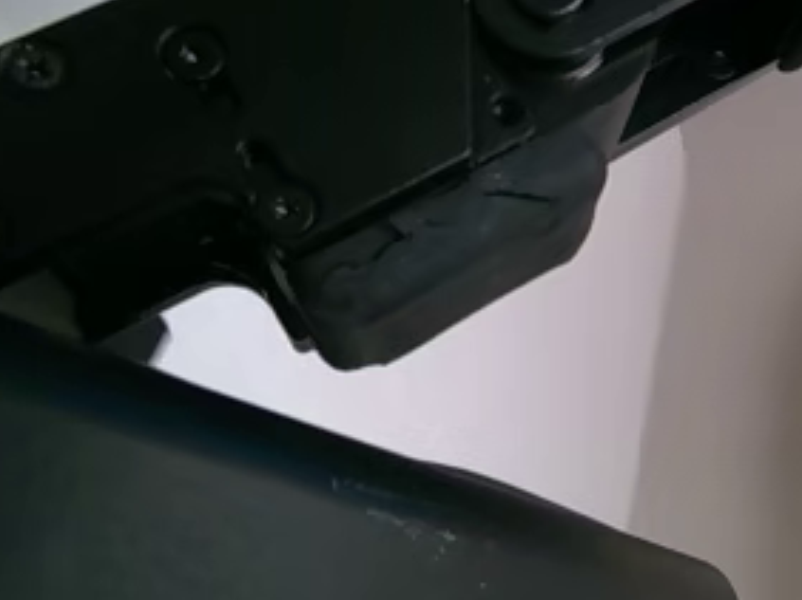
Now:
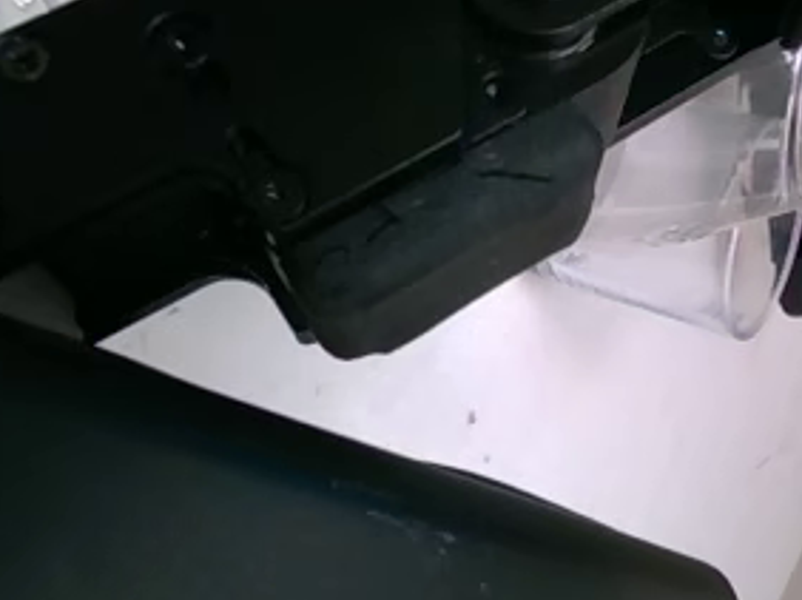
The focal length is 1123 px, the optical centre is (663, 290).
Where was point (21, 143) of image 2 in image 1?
on the gripper
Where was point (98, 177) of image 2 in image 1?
on the gripper
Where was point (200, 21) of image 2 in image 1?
on the gripper
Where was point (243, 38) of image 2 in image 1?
on the gripper
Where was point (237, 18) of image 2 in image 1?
on the gripper
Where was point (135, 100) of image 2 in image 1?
on the gripper
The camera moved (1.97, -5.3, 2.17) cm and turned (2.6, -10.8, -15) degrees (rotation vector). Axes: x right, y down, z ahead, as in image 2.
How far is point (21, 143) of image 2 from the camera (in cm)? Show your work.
Same point in image 1: it moves with the camera, so can't triangulate
Depth ≈ 6.9 cm
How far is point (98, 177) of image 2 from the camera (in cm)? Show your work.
Same point in image 1: it moves with the camera, so can't triangulate
Depth ≈ 7.0 cm
